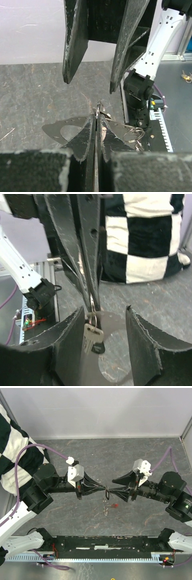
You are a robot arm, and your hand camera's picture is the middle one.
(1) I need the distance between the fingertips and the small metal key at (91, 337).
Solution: 4.8 centimeters
